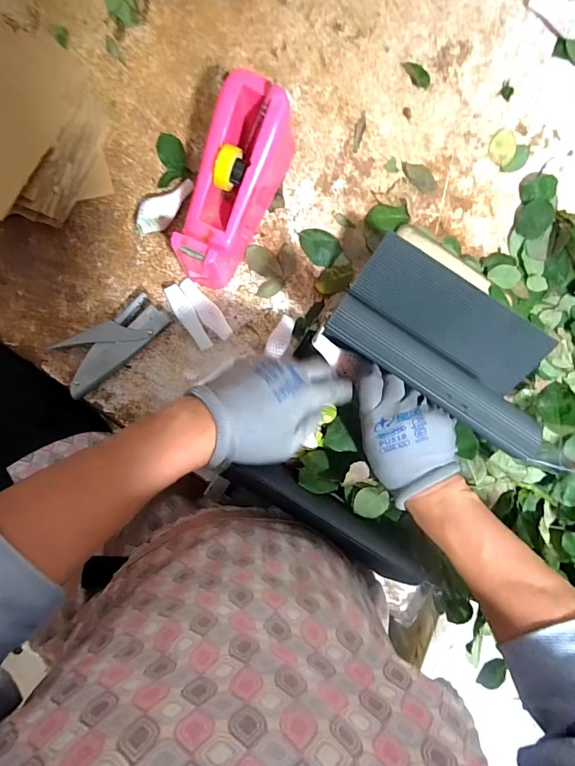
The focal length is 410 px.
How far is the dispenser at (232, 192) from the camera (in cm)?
45.1
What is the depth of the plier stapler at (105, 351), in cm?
51.1
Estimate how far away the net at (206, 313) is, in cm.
51.5
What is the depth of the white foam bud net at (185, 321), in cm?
51.4
